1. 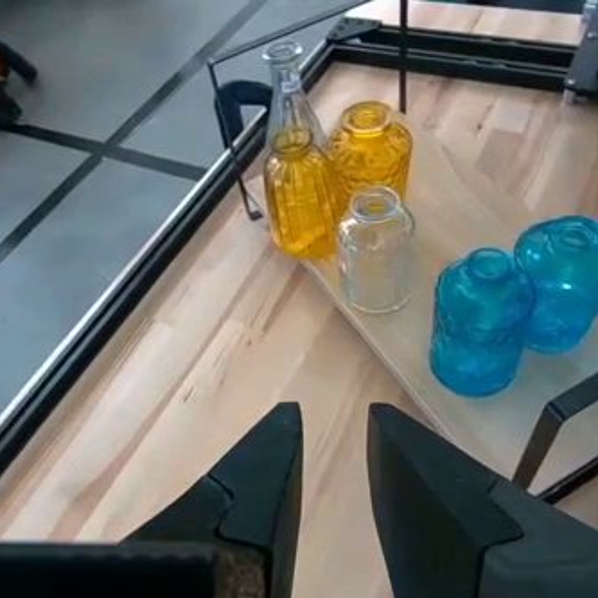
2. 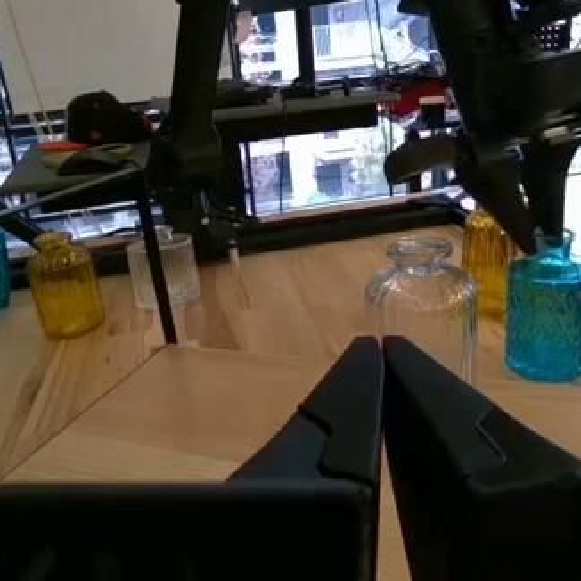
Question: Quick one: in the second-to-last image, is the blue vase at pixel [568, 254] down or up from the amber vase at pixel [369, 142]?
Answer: down

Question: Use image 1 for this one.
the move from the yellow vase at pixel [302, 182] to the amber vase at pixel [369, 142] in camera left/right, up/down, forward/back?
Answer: 5.4 centimeters right, 3.3 centimeters up and 0.4 centimeters forward

